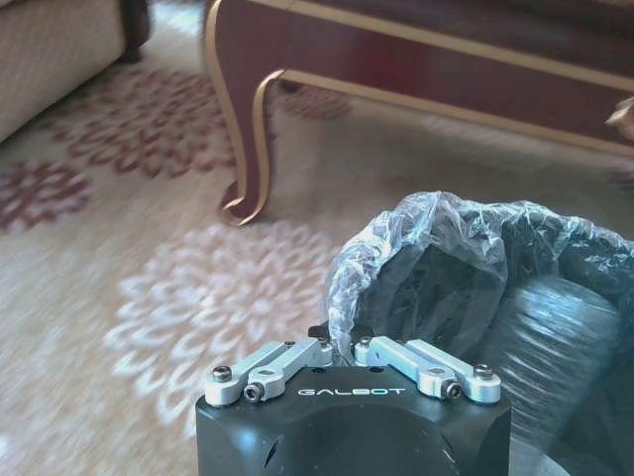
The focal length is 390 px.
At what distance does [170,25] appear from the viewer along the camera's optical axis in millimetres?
1488

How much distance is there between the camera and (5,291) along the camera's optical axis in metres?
0.562

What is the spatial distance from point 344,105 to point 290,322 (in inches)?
33.66

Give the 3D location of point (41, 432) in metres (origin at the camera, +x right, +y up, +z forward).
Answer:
(-0.319, -0.217, 0.444)

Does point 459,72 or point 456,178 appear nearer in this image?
point 459,72

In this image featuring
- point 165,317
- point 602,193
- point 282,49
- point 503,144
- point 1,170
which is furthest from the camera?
point 503,144

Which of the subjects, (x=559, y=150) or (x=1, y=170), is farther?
(x=559, y=150)

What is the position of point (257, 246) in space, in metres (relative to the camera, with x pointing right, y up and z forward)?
(-0.116, -0.005, 0.735)

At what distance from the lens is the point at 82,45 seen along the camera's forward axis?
916mm

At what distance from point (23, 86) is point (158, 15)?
3.268 ft

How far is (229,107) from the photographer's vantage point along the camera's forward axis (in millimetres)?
605

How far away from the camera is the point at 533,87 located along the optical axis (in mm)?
541

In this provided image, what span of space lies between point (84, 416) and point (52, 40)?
771mm

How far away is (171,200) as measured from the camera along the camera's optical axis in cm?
78.0

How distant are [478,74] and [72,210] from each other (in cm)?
71.4

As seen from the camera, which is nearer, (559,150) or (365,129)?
(365,129)

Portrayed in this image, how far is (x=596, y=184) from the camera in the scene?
47.15 inches

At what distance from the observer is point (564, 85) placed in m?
0.536

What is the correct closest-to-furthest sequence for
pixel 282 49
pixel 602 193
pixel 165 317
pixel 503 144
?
pixel 282 49 → pixel 165 317 → pixel 602 193 → pixel 503 144

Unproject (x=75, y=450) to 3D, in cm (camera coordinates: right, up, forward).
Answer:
(-27.6, -23.5, 43.8)

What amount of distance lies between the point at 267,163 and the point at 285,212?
0.163m

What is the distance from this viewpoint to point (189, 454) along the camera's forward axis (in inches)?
18.23

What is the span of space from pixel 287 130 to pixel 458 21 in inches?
25.00
